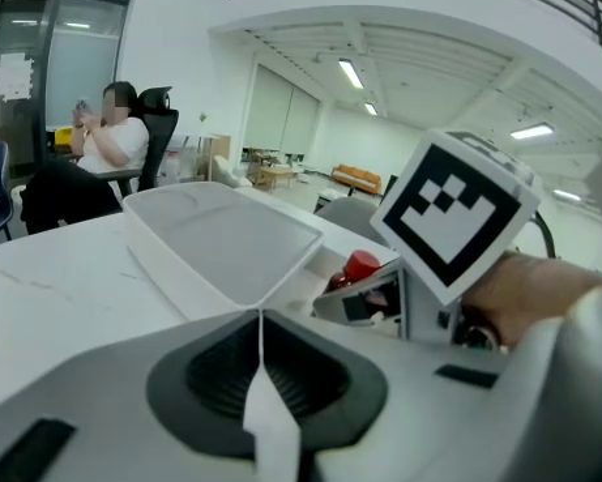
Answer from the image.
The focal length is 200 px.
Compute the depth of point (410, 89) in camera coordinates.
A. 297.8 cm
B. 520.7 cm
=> A
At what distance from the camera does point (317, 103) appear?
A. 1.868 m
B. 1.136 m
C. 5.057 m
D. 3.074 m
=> C
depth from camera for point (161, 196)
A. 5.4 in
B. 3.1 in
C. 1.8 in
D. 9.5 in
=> D
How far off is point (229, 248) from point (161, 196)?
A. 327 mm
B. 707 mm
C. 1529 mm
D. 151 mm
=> D
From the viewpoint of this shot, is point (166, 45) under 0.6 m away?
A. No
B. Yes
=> A
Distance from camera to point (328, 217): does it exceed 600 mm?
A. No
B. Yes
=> B
